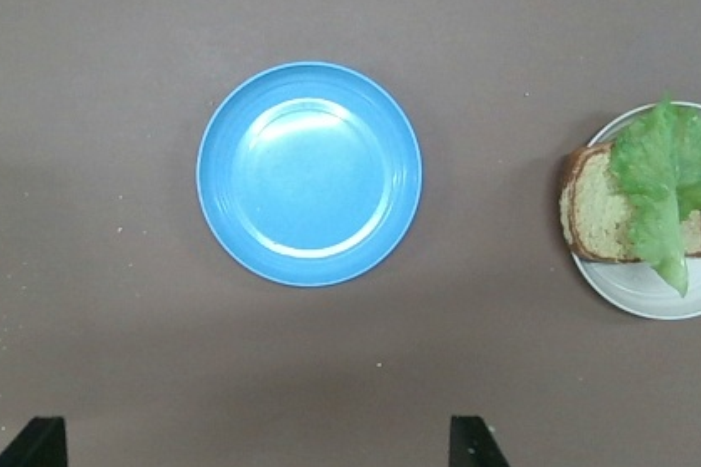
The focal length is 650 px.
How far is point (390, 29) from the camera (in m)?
0.60
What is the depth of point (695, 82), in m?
0.60
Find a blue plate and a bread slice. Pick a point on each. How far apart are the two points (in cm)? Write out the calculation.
Blue plate: pixel (308, 169), depth ≈ 59.1 cm
Bread slice: pixel (594, 211), depth ≈ 56.2 cm
Difference across the image ≈ 25.2 cm
Depth difference = 59.1 - 56.2 = 2.9 cm
Straight-line distance = √(difference across the image² + depth difference²) = √(25.2² + 2.9²) = 25.4 cm
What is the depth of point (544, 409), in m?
0.61
